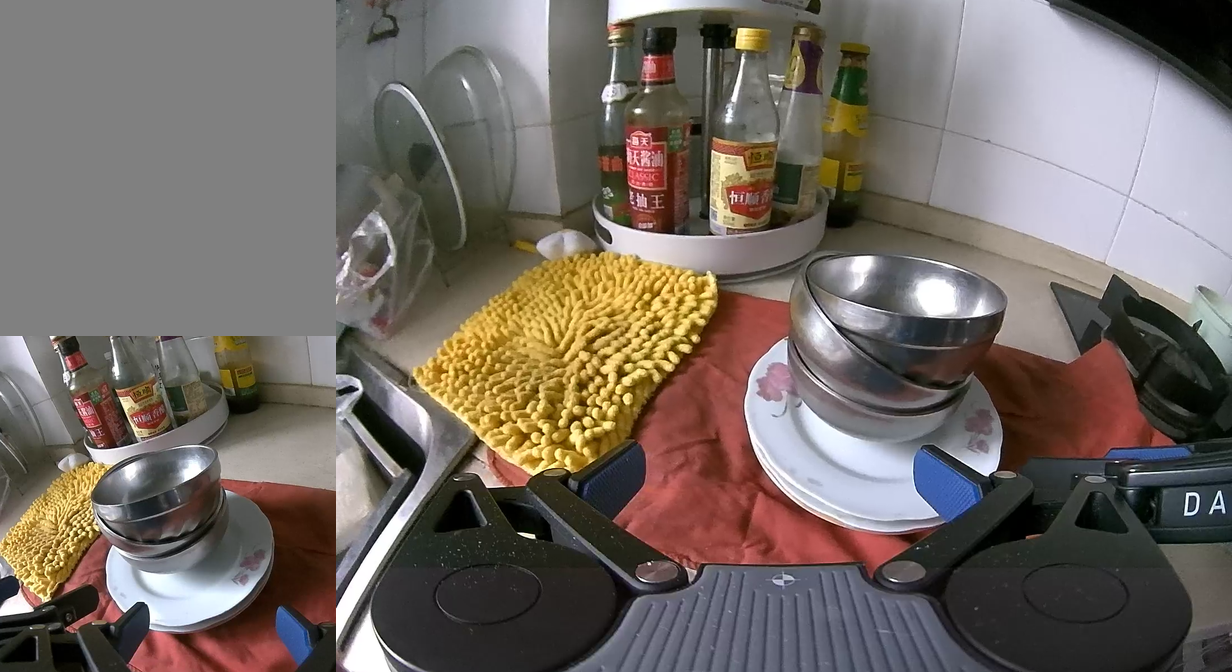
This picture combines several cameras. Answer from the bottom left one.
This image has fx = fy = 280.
Roughly how far is point (259, 469) from point (114, 578) in the actual scene?
25.0cm
What's the z-distance of point (335, 622) from the camera?
19.6cm
Estimate how far from the lens point (114, 578) is.
28.3cm
how far away is point (255, 523) from point (335, 622)
12.5cm
